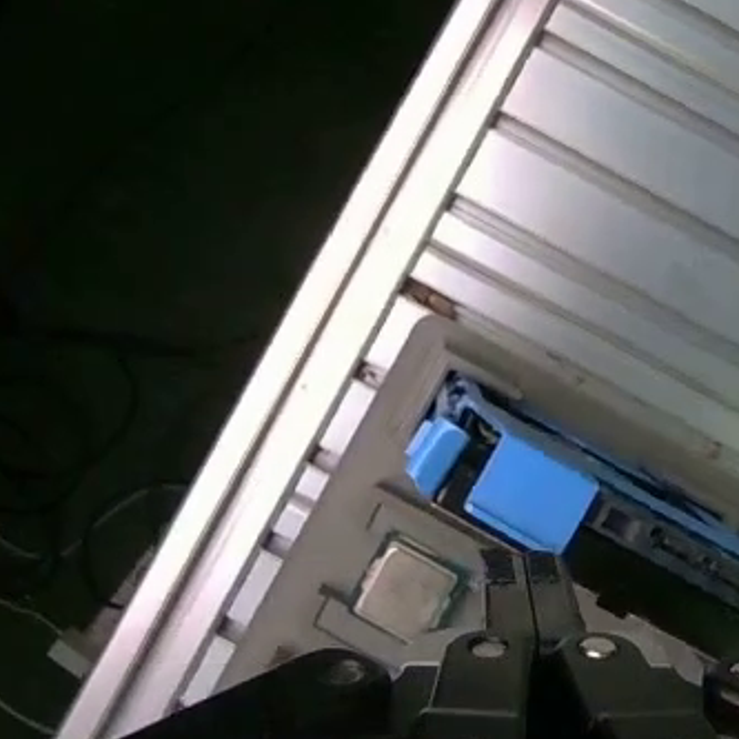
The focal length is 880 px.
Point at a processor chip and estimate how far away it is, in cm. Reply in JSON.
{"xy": [407, 591], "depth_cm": 34.3}
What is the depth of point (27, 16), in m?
1.18
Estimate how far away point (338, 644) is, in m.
0.35
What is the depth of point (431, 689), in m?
0.11
